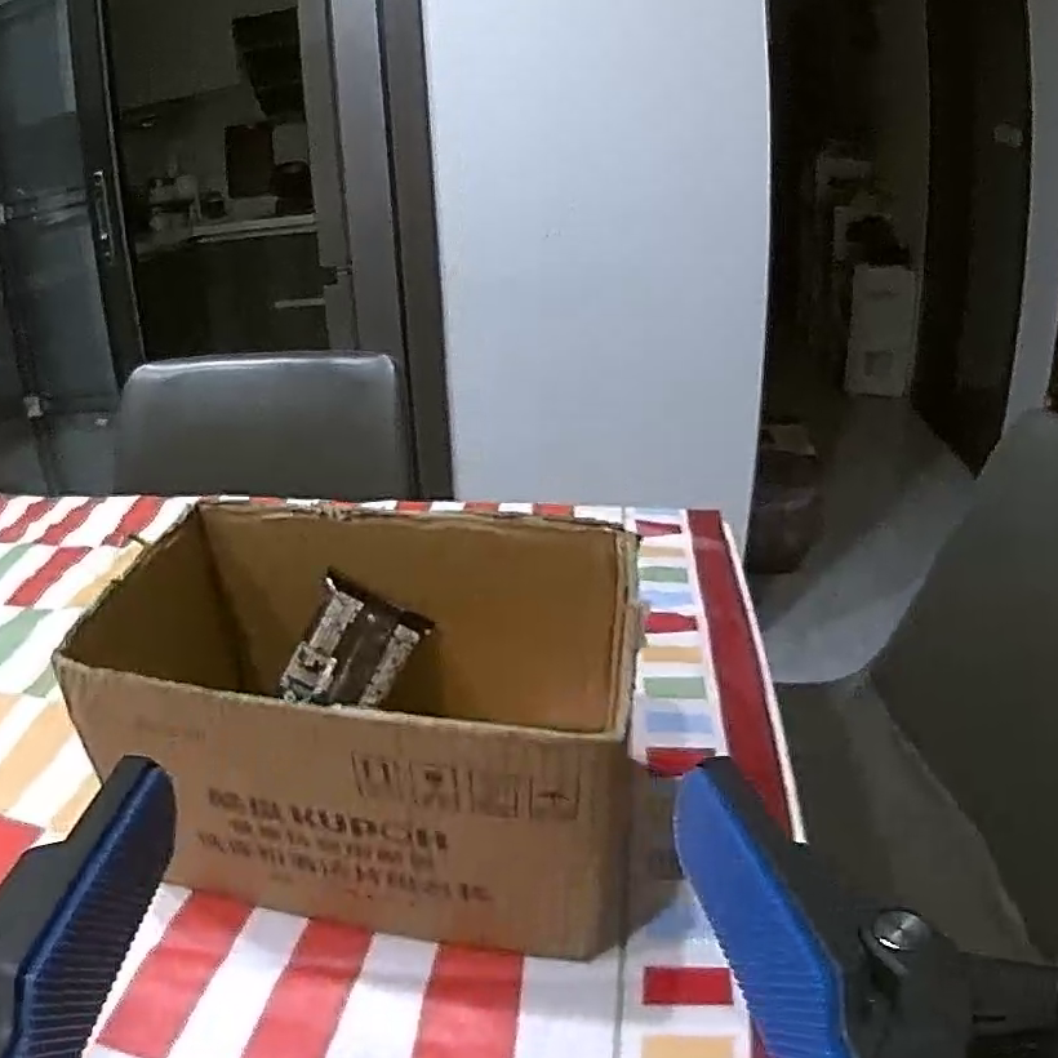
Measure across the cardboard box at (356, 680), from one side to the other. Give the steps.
True size: about 19.8 cm
Edge pixels: (323, 917), (381, 513)
Apparent size = sqrt((381 - 323)^2 + (917 - 513)^2) = 408 px
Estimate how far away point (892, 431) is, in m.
2.77
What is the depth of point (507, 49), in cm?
115.7
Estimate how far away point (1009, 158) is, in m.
1.94
